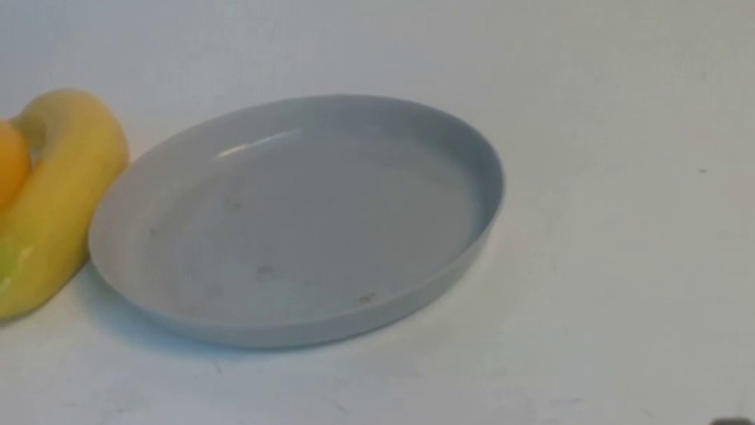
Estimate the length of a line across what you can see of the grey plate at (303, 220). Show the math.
Physical size ≈ 18.9 cm
Edge pixels: (93, 259), (501, 185)
Apparent size = √((501 − 93)² + (259 − 185)²) = 415 px
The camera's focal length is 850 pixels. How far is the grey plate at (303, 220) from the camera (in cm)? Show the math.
Depth = focal length × physical size / apparent size = 850 × 18.9 / 415 = 38.7 cm
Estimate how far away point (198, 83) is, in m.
0.552
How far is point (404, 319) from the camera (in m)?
0.359
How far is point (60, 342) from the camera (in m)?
0.370
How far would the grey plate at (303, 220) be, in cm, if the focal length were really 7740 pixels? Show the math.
Depth = focal length × physical size / apparent size = 7740 × 18.9 / 415 = 352.5 cm
